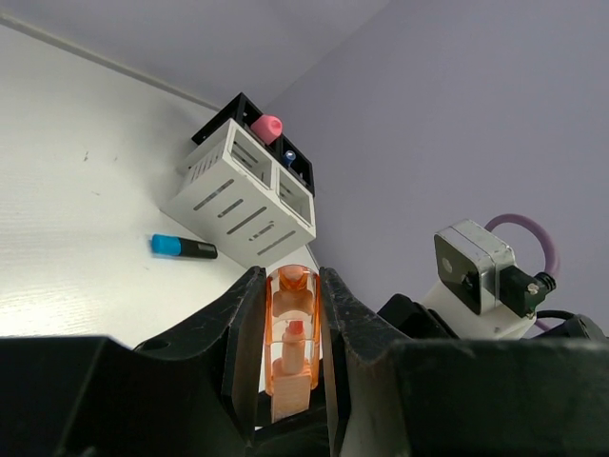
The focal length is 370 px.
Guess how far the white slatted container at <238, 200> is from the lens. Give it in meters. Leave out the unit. 0.506
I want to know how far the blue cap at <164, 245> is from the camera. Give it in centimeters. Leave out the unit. 46.5
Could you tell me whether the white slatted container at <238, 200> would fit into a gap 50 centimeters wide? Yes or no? yes
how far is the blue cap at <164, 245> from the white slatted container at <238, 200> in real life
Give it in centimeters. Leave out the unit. 11.2
